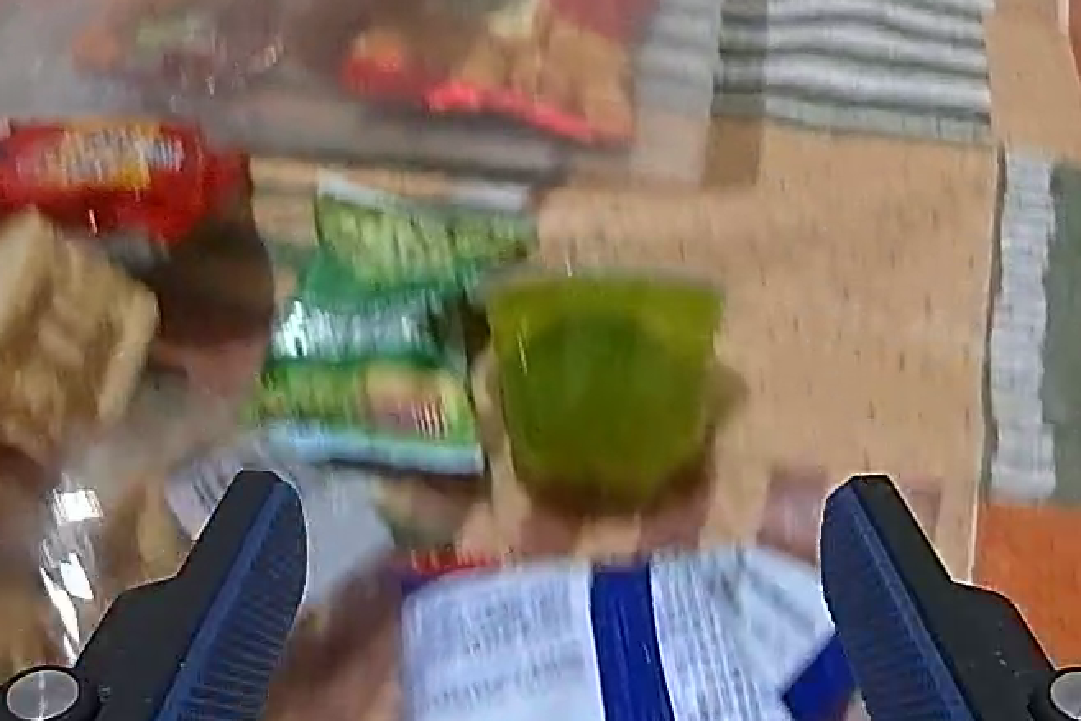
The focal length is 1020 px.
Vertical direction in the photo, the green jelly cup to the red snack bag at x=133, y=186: up.
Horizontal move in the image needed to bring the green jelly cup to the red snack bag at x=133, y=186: left.
